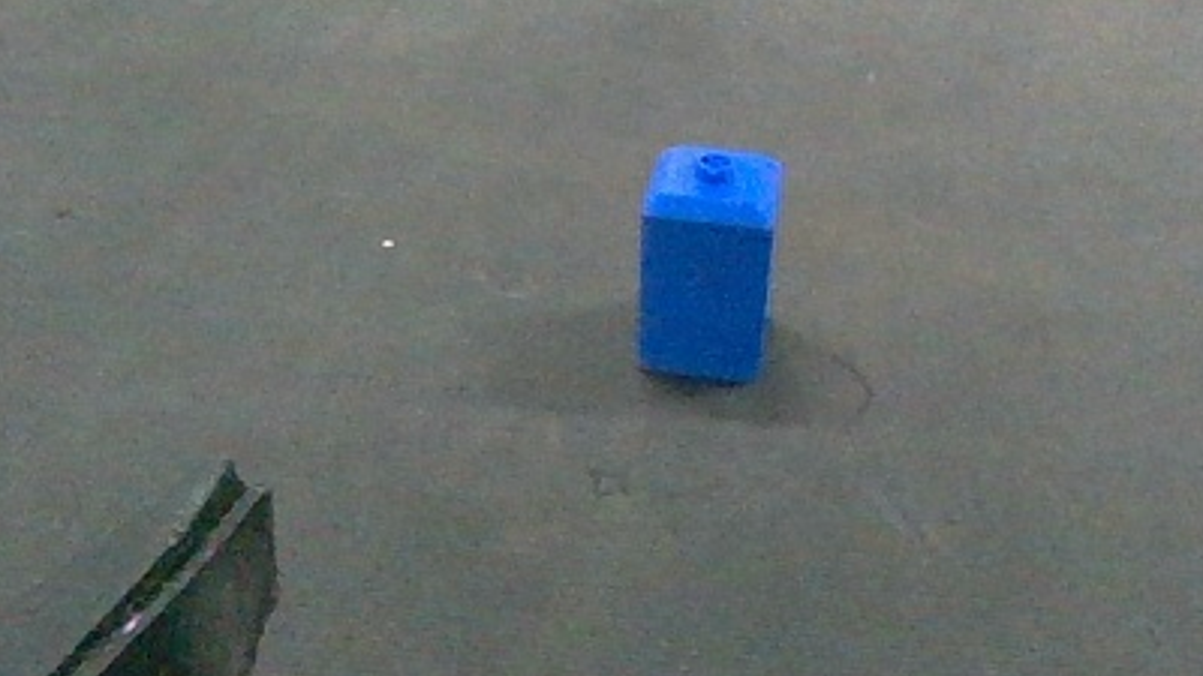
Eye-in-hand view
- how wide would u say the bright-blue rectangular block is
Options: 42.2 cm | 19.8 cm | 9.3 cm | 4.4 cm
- 4.4 cm
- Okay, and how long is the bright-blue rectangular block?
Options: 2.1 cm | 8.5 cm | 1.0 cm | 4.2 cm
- 8.5 cm
